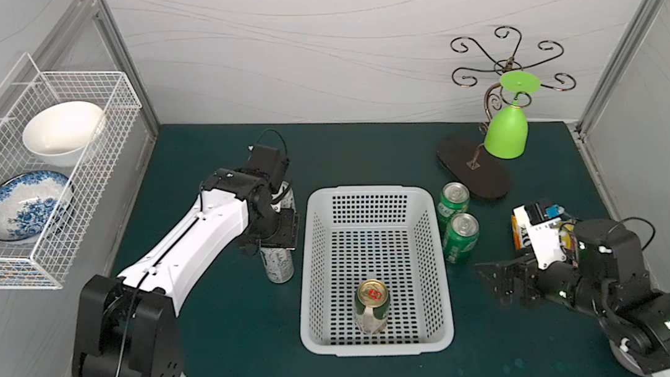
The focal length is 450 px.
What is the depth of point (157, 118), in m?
1.247
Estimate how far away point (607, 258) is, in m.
0.525
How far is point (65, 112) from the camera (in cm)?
72.9
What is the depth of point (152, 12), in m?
1.000
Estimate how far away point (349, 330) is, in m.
0.882
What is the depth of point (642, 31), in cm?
103.1
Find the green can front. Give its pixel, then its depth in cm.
(463, 229), 91.0 cm
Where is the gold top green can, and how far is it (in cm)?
(373, 298), 80.8 cm
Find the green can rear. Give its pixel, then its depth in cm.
(455, 198), 96.1 cm
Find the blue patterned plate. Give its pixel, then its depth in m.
(19, 207), 0.662 m
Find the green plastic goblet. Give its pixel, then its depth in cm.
(506, 138), 94.0 cm
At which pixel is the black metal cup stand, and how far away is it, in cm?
(483, 170), 113.9 cm
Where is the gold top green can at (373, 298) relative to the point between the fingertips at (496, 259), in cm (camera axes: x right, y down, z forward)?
-19.6, 8.5, 7.8
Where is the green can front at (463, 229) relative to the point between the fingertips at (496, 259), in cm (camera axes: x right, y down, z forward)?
-1.0, -2.4, 18.1
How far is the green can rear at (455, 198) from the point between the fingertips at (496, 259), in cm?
24.6
